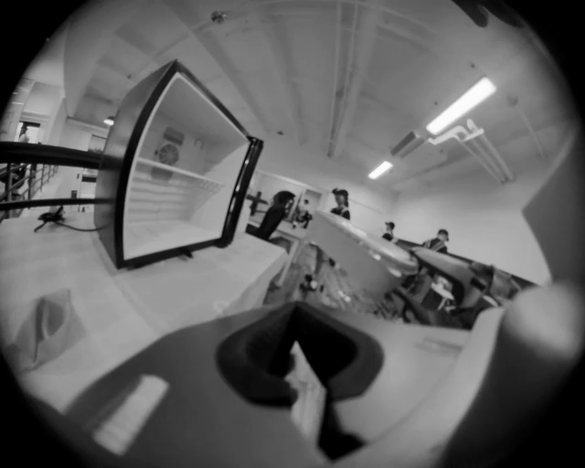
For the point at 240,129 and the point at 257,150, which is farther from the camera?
The point at 257,150
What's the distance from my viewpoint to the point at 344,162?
About 4.24 meters
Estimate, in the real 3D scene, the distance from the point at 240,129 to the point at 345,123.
About 3.19 meters
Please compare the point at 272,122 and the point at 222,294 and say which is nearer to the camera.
The point at 222,294
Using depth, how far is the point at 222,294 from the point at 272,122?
About 4.55 meters
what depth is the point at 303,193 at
About 4.57 meters
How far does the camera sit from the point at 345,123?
About 2.42 meters
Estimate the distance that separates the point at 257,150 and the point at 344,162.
About 4.73 meters
